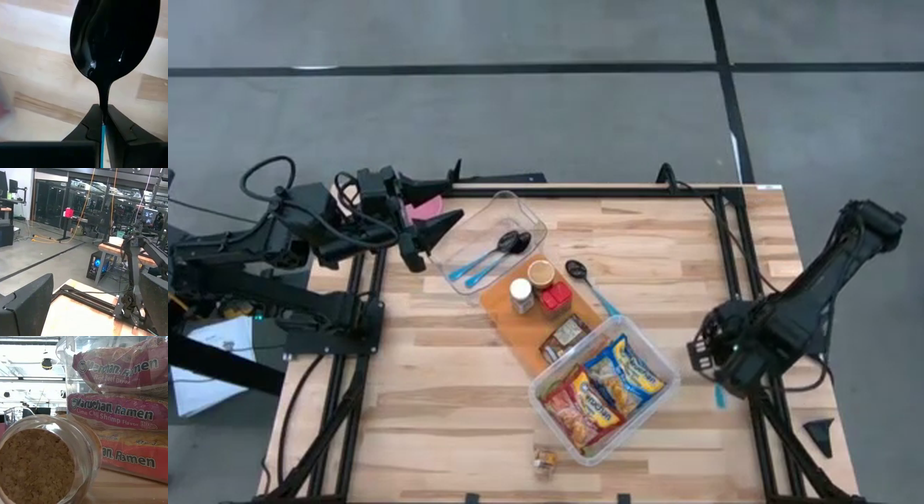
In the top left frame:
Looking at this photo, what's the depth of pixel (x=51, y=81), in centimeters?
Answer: roughly 20.3 cm
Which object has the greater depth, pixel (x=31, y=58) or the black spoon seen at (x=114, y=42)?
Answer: pixel (x=31, y=58)
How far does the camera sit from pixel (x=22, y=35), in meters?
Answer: roughly 0.201 m
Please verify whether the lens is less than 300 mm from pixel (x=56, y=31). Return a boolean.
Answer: true
